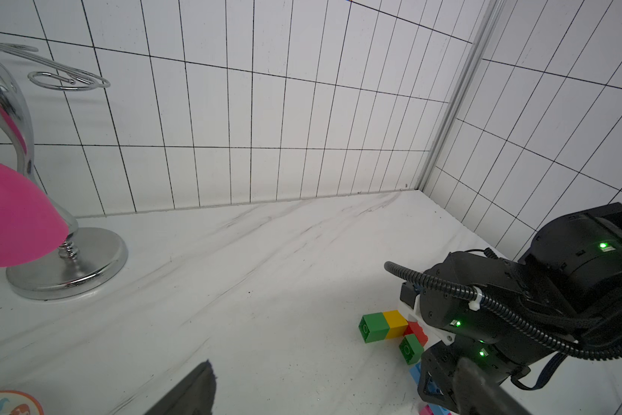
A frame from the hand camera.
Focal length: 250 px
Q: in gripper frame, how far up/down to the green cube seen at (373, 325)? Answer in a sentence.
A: The up/down offset of the green cube seen at (373, 325) from the tool axis, in the gripper's frame, is 237 mm down.
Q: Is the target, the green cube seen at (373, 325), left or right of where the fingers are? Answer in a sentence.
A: From the hand's current position, the green cube seen at (373, 325) is to the right.
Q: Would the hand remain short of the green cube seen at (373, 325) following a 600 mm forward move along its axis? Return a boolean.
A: false
